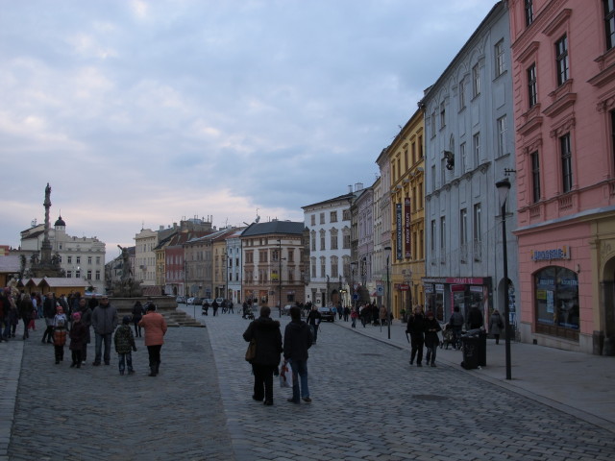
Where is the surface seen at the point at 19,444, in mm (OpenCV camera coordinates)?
(-3531, 2623, 7648)

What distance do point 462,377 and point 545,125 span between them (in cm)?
1112

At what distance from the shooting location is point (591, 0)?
18328 mm

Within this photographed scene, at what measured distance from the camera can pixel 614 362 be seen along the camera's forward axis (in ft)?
53.8

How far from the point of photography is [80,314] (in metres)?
15.7

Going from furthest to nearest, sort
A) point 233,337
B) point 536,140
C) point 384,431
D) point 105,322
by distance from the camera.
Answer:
point 233,337 > point 536,140 > point 105,322 > point 384,431

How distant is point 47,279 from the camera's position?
4341 centimetres

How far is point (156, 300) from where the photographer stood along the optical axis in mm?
37219

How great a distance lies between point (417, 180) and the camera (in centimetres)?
4166

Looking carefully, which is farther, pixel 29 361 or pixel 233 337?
pixel 233 337

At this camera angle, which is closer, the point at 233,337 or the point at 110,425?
the point at 110,425

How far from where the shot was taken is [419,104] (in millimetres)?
39688

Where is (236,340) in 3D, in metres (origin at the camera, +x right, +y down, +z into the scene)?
(-2.91, 4.53, 25.69)

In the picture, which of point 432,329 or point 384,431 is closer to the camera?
point 384,431

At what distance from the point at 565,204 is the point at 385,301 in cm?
3453

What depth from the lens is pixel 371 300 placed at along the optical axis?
61.2m

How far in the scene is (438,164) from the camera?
3662 centimetres

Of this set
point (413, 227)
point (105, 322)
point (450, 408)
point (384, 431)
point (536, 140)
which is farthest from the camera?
point (413, 227)

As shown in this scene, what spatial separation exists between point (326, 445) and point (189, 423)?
235 cm

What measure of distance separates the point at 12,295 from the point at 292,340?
20.0 metres

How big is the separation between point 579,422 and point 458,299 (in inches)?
864

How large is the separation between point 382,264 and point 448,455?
4780 cm

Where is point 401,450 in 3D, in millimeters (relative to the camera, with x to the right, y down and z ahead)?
(1140, 2684, 7586)
